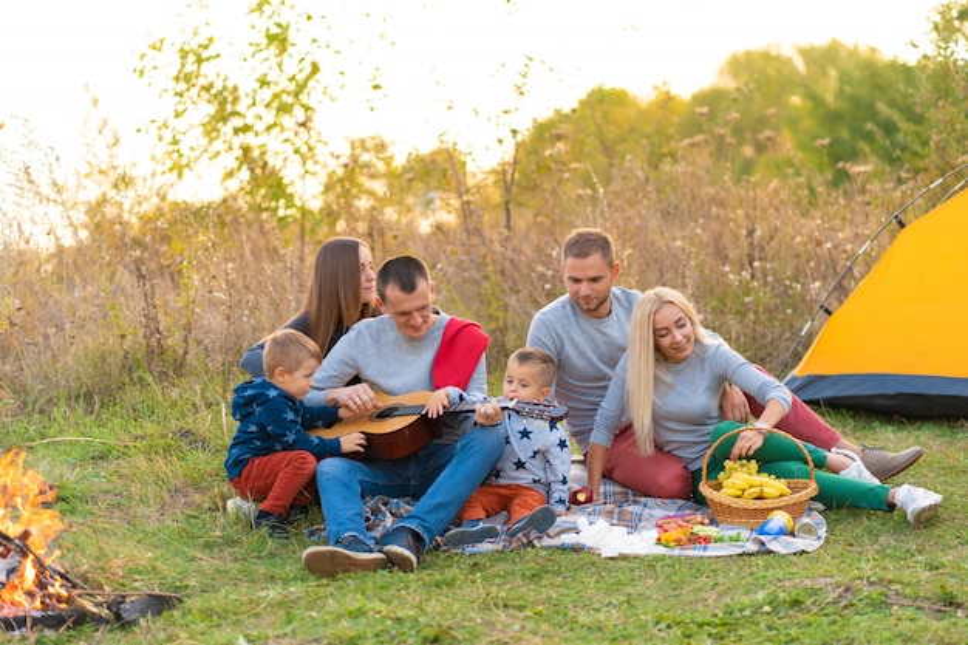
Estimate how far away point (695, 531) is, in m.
4.84
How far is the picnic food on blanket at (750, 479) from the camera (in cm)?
503.9
